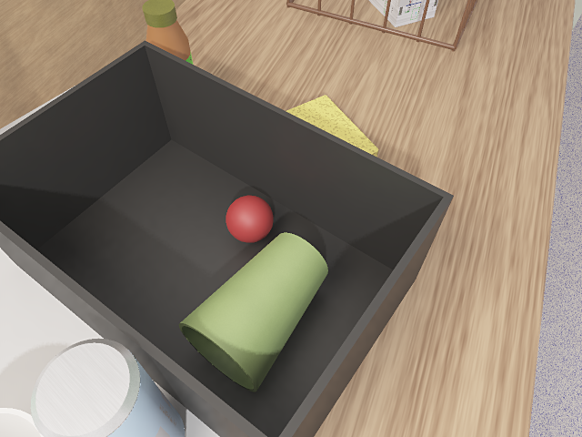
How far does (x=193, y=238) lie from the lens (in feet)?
1.444

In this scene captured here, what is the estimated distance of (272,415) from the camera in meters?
0.349

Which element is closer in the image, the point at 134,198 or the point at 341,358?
the point at 341,358

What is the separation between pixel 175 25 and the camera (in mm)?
454

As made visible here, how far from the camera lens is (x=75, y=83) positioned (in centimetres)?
98.0

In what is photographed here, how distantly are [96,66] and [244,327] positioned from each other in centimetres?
90.3

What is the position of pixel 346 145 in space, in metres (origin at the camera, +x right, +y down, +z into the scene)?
(0.041, -0.054, 0.349)

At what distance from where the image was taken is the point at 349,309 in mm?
399

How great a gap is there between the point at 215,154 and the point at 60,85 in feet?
2.096

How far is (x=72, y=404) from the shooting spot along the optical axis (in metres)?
0.228

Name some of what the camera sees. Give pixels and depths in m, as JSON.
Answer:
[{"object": "cup", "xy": [256, 310], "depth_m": 0.325}]

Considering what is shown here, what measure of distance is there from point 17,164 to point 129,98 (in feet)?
0.374

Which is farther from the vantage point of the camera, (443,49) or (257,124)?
(443,49)

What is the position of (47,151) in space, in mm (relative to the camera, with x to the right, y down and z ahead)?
(-201, -55, 390)

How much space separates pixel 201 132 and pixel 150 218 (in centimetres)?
9.8

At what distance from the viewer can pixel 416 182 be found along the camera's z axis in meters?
0.328

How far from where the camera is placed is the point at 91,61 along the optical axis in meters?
1.004

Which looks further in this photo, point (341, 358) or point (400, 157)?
point (400, 157)
